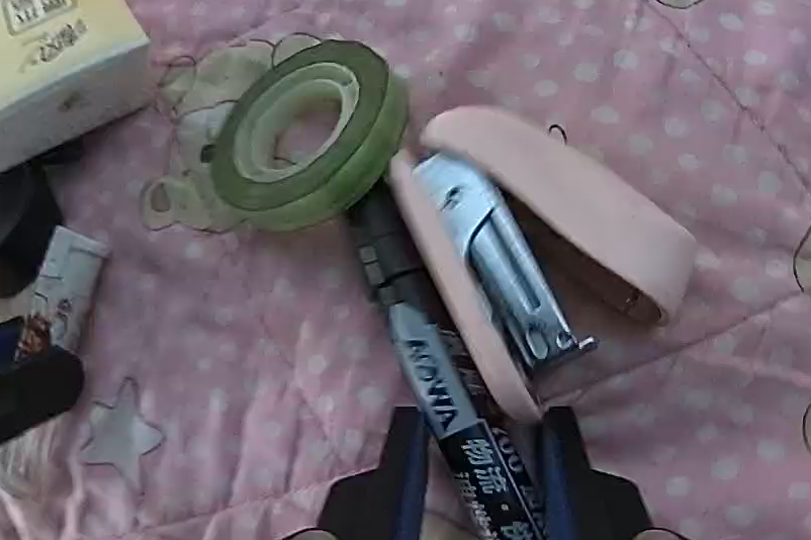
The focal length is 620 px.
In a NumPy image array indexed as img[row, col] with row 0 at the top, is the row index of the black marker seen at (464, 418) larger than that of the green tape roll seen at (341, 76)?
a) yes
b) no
a
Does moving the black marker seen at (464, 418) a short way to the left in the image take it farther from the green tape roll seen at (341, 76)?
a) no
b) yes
a
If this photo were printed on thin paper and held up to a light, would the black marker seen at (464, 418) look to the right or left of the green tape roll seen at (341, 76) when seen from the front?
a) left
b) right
b
